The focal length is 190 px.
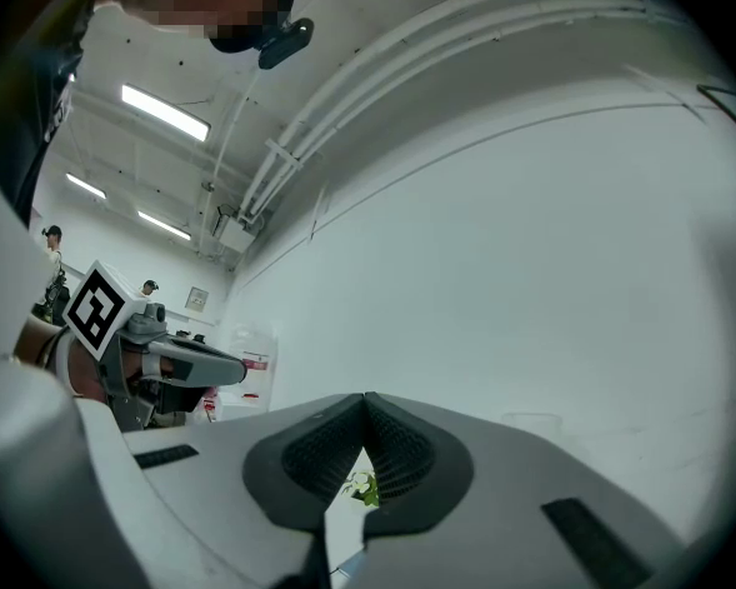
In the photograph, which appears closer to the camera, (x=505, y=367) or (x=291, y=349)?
(x=505, y=367)

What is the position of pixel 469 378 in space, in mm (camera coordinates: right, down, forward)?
(268, 221, 439)

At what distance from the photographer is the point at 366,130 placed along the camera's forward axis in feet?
5.890

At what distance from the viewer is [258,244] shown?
11.387 feet

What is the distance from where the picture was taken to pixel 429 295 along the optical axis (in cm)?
61.6

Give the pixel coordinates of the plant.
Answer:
(363,487)

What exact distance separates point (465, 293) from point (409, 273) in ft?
0.772

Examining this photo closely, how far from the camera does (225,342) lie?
2.857 m

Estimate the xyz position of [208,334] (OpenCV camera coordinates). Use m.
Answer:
(-4.498, 1.106, 4.303)

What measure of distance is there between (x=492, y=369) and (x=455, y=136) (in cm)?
115.5

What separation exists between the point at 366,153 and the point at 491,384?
1891 mm

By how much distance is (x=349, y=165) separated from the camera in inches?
64.39

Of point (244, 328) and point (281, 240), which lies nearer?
point (244, 328)

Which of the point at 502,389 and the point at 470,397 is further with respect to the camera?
the point at 470,397

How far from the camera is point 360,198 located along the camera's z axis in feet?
3.981

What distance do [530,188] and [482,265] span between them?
0.345m

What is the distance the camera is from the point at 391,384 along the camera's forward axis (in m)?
0.581

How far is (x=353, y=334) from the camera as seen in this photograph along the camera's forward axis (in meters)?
0.792
